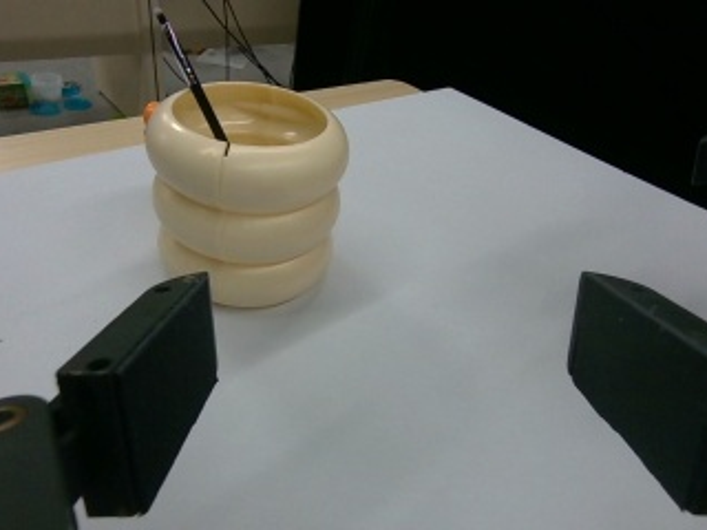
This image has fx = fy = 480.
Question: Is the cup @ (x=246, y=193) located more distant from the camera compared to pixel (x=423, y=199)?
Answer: nope

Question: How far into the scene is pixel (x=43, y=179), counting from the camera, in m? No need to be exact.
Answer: 0.34 meters.

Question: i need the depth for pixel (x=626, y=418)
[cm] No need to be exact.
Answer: That's 8 centimeters.

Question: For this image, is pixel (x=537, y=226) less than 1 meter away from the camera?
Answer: yep

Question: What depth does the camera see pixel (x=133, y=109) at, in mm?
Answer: 1757 millimeters.

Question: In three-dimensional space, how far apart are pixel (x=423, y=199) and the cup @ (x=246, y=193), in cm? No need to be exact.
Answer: Close to 22 centimeters.

